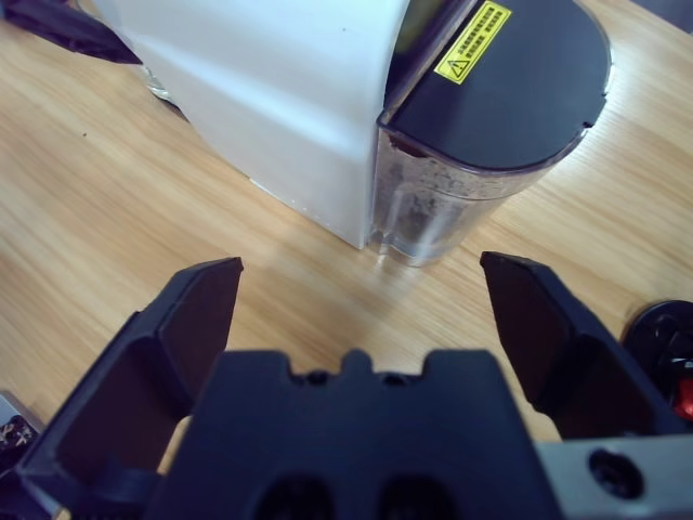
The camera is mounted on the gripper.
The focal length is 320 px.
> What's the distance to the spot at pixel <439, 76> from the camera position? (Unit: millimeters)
127 millimeters
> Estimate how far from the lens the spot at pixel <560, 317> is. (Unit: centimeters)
7.8 centimeters
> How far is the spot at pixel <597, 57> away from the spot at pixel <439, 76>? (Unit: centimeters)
6.6 centimeters
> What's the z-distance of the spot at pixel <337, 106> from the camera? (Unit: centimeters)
12.9 centimeters
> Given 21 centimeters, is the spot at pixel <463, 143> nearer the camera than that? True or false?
true
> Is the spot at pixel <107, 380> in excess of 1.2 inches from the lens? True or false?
true
